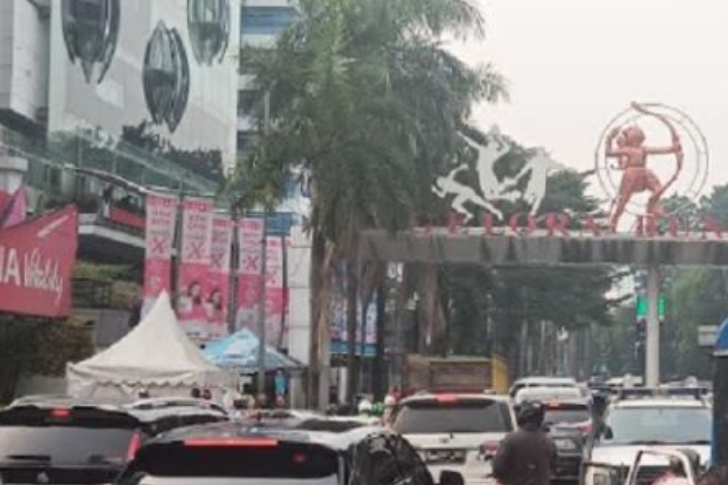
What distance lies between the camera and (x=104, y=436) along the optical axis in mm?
13464

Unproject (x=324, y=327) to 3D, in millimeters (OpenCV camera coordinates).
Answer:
(-990, 2150, 41374)

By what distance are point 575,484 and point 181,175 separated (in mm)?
51857

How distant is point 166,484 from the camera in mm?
10010

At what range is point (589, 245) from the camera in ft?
135

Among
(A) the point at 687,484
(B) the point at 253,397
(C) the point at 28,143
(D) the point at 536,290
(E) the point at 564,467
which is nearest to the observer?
(A) the point at 687,484

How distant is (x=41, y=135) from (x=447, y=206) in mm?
20071

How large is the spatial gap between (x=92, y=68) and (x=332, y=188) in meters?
28.2

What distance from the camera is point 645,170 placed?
43.1 meters

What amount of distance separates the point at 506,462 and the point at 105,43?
176 ft

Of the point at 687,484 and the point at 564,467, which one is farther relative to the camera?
the point at 564,467

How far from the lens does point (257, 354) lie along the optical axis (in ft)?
130

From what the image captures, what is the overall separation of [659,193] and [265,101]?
10.7 meters

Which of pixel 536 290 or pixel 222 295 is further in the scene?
pixel 536 290

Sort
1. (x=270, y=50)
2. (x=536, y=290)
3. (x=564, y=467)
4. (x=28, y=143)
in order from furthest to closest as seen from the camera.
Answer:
1. (x=536, y=290)
2. (x=28, y=143)
3. (x=270, y=50)
4. (x=564, y=467)

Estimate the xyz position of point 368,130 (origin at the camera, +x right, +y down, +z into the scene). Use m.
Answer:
(0.13, -2.74, 40.51)

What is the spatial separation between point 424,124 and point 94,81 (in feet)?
80.5

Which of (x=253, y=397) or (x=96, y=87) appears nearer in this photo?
(x=253, y=397)

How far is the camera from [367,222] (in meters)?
40.9

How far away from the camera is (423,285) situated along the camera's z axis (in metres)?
55.4

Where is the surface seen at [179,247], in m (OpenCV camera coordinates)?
(-4.11, 0.11, 36.93)

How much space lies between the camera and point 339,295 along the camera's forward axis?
172ft

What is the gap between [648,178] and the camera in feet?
141
